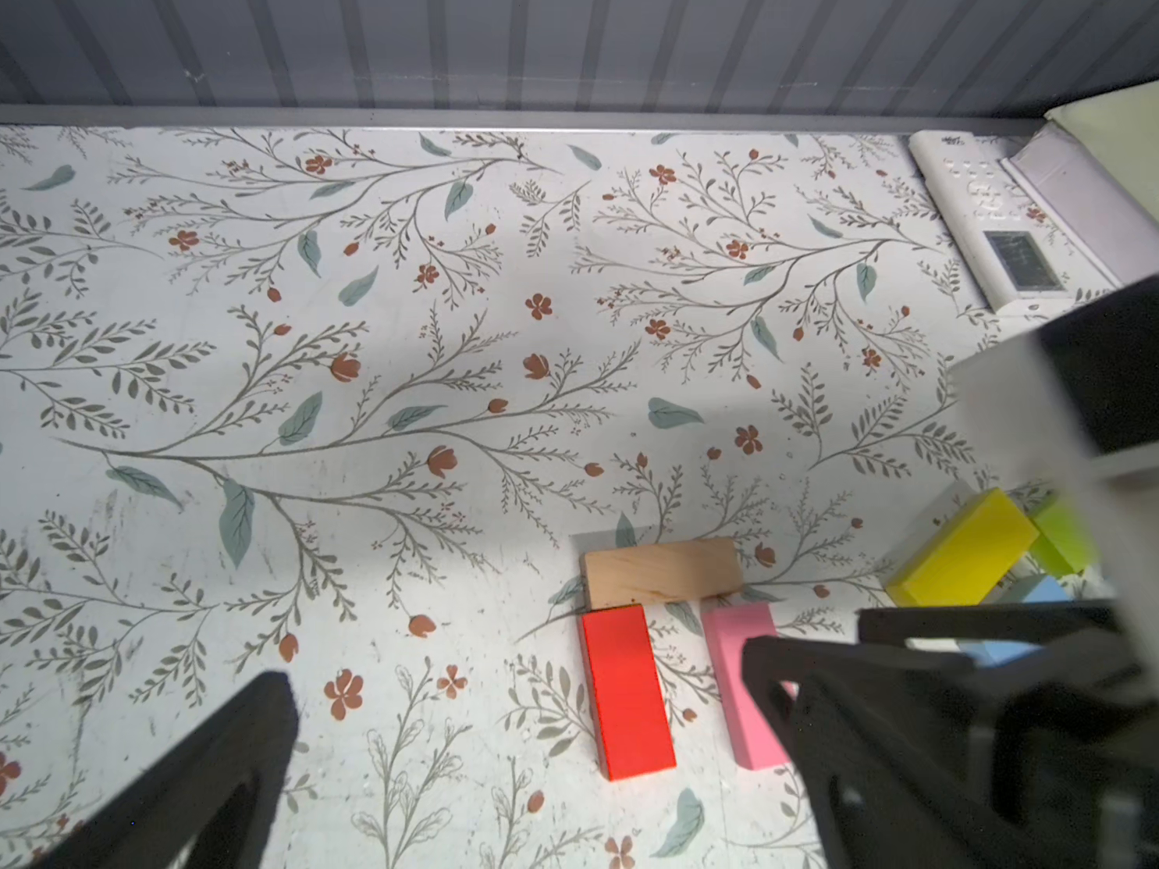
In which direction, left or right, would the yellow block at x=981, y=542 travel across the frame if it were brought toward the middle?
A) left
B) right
A) left
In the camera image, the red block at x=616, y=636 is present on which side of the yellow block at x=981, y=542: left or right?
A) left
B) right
A) left
